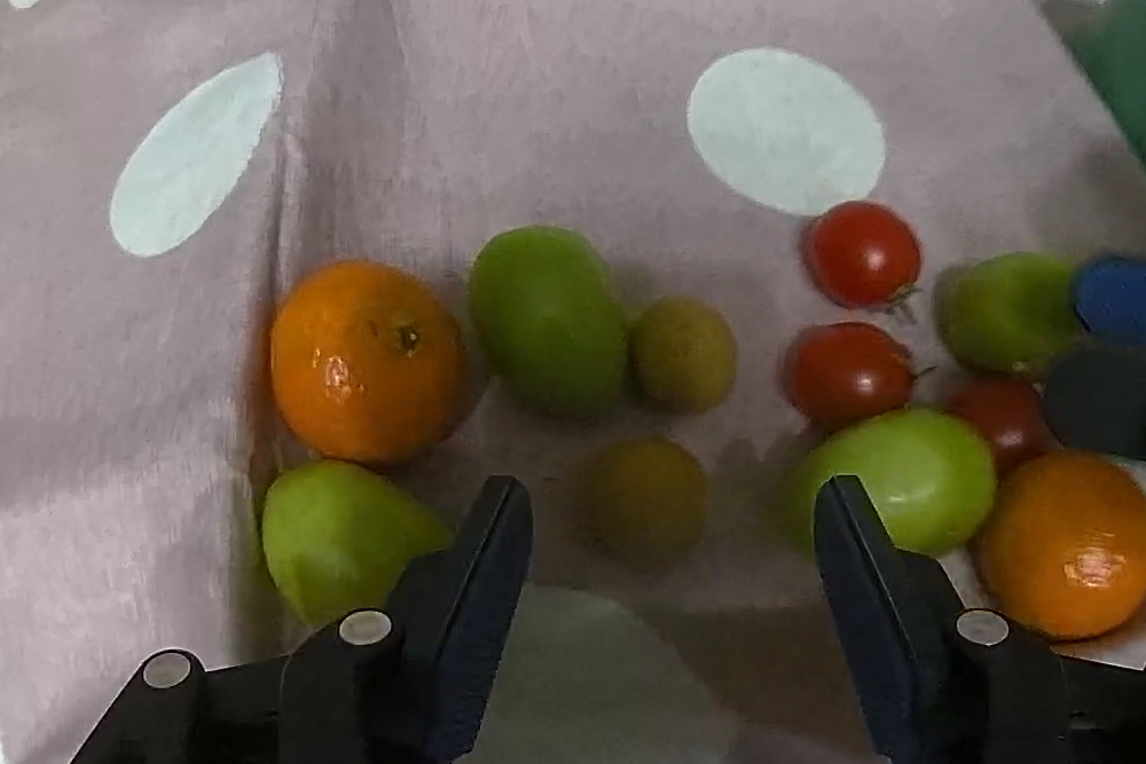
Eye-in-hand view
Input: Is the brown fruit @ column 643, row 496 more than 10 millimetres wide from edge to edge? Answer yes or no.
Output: yes
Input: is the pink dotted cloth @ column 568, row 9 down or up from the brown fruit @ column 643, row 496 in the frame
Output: up
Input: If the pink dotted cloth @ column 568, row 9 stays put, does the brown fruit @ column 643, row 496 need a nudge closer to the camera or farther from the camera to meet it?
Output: farther
